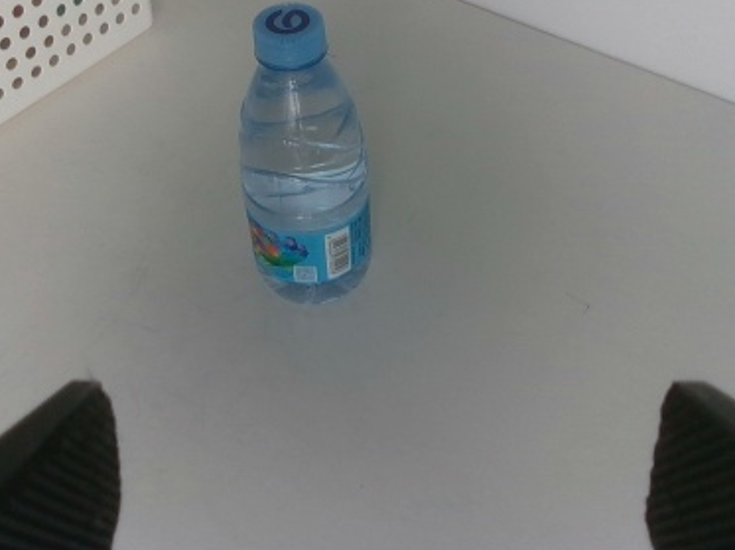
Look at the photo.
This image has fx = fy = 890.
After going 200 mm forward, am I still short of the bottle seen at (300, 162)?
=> Yes.
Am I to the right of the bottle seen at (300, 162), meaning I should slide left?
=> Yes.
